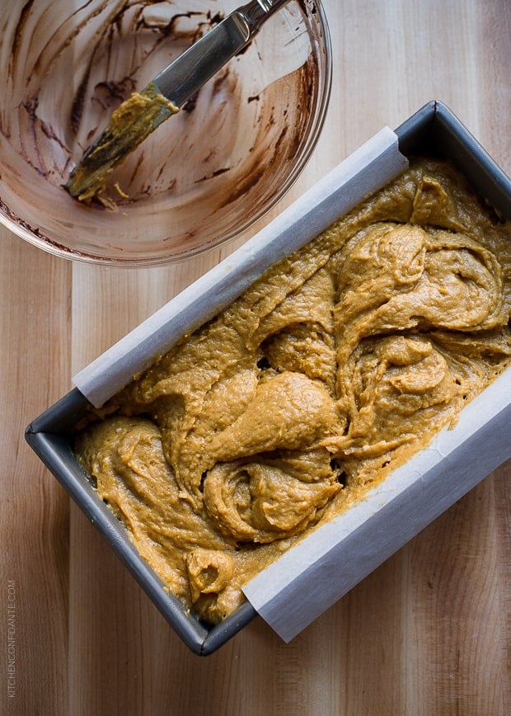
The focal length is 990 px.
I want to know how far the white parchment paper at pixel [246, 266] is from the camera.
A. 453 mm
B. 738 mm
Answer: A.
